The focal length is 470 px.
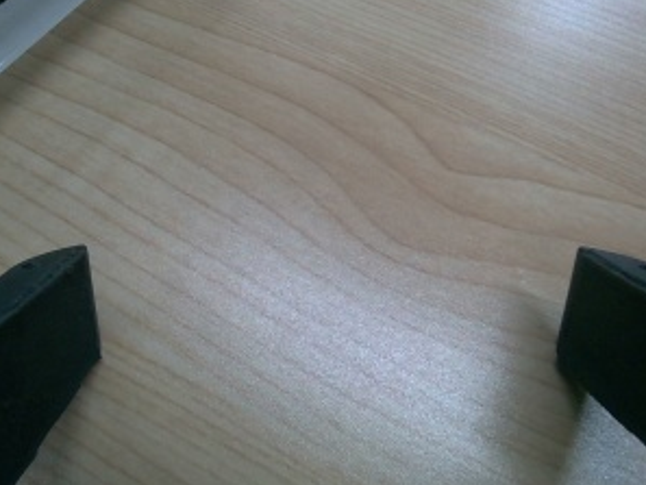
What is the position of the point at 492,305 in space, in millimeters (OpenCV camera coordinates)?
(43, 16, 125)

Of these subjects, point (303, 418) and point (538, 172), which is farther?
point (538, 172)

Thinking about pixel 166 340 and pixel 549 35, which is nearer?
pixel 166 340

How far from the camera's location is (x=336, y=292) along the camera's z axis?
12.3 cm

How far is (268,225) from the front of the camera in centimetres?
12.9

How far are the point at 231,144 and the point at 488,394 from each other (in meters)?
0.096

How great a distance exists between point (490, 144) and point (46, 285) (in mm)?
124

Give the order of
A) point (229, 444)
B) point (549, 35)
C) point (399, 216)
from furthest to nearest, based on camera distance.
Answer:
point (549, 35) → point (399, 216) → point (229, 444)

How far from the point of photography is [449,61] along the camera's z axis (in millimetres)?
156

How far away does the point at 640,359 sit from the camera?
3.08 inches

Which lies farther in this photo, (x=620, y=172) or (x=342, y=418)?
(x=620, y=172)

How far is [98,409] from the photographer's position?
4.24 inches

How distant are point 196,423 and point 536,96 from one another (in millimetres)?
137

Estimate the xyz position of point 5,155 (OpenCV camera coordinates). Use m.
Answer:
(-0.094, -0.026, 0.131)

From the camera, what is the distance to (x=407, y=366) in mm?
117

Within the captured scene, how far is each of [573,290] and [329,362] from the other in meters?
0.055

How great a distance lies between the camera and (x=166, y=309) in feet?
0.387

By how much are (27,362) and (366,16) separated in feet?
0.482

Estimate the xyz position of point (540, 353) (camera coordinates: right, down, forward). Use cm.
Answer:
(5.3, 2.7, 12.1)

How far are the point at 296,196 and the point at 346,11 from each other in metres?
0.074

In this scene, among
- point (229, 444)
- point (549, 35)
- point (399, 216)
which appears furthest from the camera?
point (549, 35)

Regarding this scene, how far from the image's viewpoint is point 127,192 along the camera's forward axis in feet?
0.426

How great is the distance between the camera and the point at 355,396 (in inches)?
4.47
